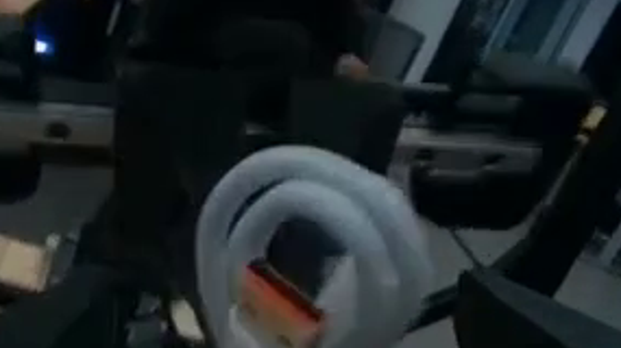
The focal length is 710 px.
further back: point (284,112) or point (508,294) - point (284,112)
nearest pick (point (341,185), point (613,5)) - point (341,185)
farther object (point (125,309) | point (284,120)) - point (125,309)
lens-to-point (186,246) distance - 16.6 cm
direct distance point (508,294)–point (186,246) - 8.9 cm
point-to-point distance point (341,185)–point (284,120) - 7.0 cm
